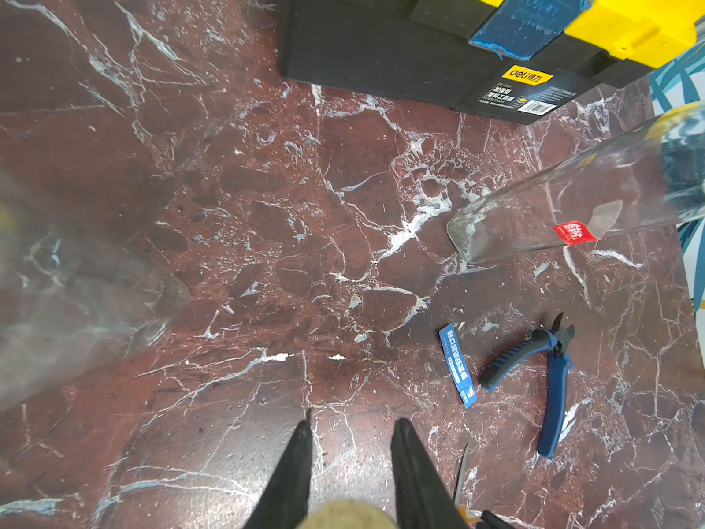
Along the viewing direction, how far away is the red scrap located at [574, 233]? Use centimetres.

I'd estimate 22.1cm.

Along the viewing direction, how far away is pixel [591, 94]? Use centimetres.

I'd estimate 47.3cm.

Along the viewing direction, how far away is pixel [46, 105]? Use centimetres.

I'd estimate 21.1cm.

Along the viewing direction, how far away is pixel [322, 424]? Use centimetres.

I'd estimate 25.4cm.

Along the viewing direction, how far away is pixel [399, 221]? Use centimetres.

I'd estimate 30.8cm.

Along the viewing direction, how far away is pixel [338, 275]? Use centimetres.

I'd estimate 27.6cm.

